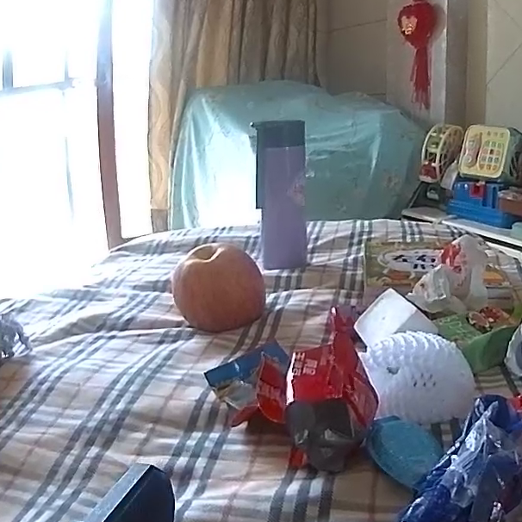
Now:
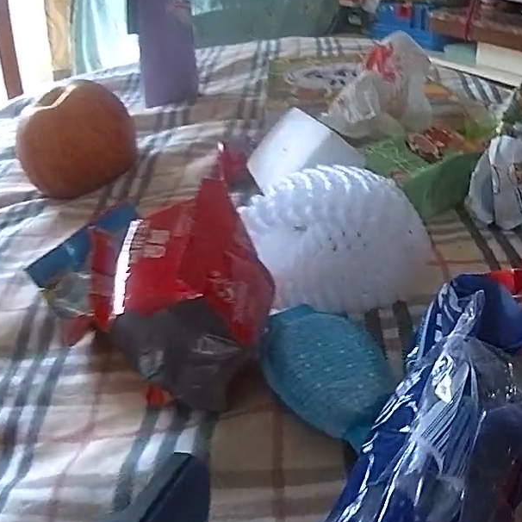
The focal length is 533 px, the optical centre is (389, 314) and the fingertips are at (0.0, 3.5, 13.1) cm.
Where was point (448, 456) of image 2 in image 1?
[470, 476]
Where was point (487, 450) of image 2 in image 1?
[489, 474]
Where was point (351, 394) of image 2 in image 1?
[421, 464]
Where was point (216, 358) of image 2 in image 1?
[335, 444]
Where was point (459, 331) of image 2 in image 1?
[482, 420]
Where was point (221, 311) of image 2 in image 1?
[350, 408]
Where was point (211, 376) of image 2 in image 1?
[332, 453]
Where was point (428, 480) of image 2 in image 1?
[459, 486]
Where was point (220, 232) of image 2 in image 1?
[349, 364]
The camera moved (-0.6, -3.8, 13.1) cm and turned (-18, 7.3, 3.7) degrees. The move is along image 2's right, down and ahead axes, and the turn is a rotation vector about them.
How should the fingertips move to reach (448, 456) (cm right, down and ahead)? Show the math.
Same point in image 1: (470, 476)
Lens distortion: small
Corrected for the turn = (470, 476) rotated by (18, -7.3, -3.7) degrees = (404, 300)
Parallax in y = 300 - 456 = -156 px
Pixels from centre = 300 - 314 = -14 px
Depth = (focal length * move down - pixels from centre * move ahead) / parallax = (533 * (-3.8) - (-14) * 13.1) / (-156) = (-2025.4 - (-183.4)) / (-156) = -1842 / (-156) = 11.8 cm
Right of the camera = (x - centre x) * depth / focal length = (448 - 389) * 11.8 / 533 = 1.3 cm
Down from the camera = (y - centre y) * depth / focal length = (456 - 314) * 11.8 / 533 = 3.1 cm
From the fingertips = (right, down, depth) - fingertips = (1.3, 3.1, 11.8) - (0.0, 3.5, 13.1) = (1.3, -0.4, -1.3) cm
Between the fingers? yes
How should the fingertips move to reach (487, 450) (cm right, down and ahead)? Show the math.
Same point in image 1: (489, 474)
Lens distortion: small
Corrected for the turn = (489, 474) rotated by (18, -7.3, -3.7) degrees = (421, 297)
Parallax in y = 297 - 450 = -153 px
Pixels from centre = 297 - 314 = -17 px
Depth = (focal length * move down - pixels from centre * move ahead) / parallax = (533 * (-3.8) - (-17) * 13.1) / (-153) = (-2025.4 - (-222.7)) / (-153) = -1802.7 / (-153) = 11.8 cm
Right of the camera: about 2.3 cm
Down from the camera: about 3.1 cm
From the fingertips = (right, down, depth) - fingertips = (2.3, 3.1, 11.8) - (0.0, 3.5, 13.1) = (2.3, -0.4, -1.3) cm
Between the fingers? maybe
